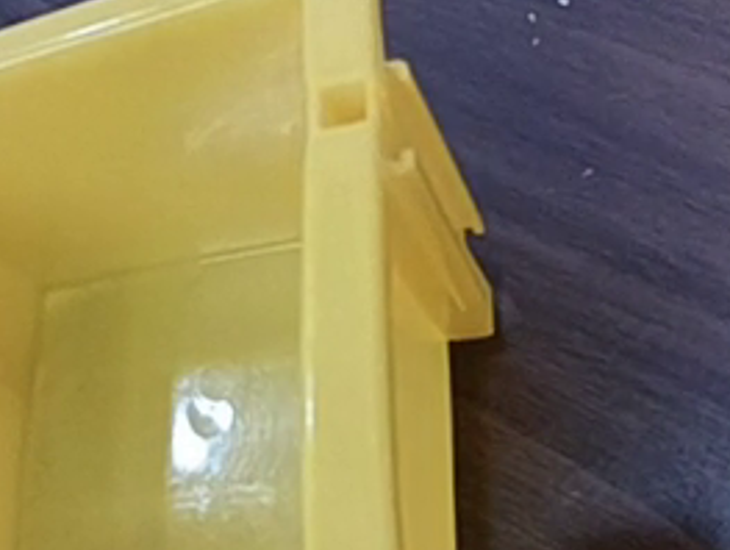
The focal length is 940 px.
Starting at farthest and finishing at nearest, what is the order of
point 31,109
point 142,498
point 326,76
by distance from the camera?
point 142,498 → point 31,109 → point 326,76

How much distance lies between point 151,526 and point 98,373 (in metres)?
0.037

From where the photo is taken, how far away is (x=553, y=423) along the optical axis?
173 millimetres

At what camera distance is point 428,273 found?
14.3 centimetres

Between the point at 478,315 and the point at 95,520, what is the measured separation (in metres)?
0.090

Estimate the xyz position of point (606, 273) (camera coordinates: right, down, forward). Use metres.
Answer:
(0.047, -0.001, 0.182)

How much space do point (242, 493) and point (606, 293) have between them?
0.267ft

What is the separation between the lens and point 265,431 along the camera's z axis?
18.6 cm

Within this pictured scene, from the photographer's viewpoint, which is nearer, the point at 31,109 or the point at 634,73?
the point at 31,109

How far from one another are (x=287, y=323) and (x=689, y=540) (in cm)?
9.0

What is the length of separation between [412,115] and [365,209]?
0.027 meters

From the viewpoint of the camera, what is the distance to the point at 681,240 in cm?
17.9

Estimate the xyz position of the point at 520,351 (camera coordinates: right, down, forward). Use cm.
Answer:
(3.0, 1.5, 18.1)

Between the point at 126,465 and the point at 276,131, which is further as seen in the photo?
the point at 126,465

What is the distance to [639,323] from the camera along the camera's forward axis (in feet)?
0.576

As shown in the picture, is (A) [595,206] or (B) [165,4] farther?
(A) [595,206]

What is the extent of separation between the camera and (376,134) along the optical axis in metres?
0.117

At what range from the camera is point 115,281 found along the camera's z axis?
20.9 centimetres

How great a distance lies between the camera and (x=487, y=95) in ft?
0.683

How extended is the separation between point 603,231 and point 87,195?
0.337 ft

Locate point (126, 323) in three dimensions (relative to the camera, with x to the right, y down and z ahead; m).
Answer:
(-0.053, 0.010, 0.205)

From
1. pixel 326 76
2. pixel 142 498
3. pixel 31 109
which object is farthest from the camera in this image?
pixel 142 498

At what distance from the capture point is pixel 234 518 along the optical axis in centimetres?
18.0
